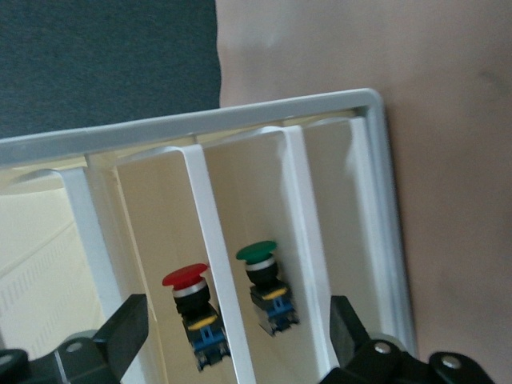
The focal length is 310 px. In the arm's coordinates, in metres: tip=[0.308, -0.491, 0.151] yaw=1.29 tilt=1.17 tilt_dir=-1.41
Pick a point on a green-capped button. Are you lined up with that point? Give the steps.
Green-capped button: pixel (257, 252)
Where the gripper would land, going straight down: (441, 234)
Offset right in the image: about -0.091 m
Offset up in the image: about -0.043 m
Image right, in the arm's axes = (cos(yaw), sin(yaw)) = (cos(1.29), sin(1.29)) = (0.277, 0.961)
Image up, in the arm's axes = (-sin(yaw), cos(yaw)) = (-0.961, 0.277)
Move = offset right * image right + offset up * image up = -0.091 * (0.277, 0.961) + (-0.043) * (-0.961, 0.277) = (0.016, -0.099) m
New position = tip + move = (0.308, -0.491) + (0.016, -0.099) = (0.324, -0.590) m
Length of the move = sqrt(0.016^2 + (-0.099)^2) = 0.100 m
Lined up (within 0.02 m)? 0.100 >= 0.02, so no
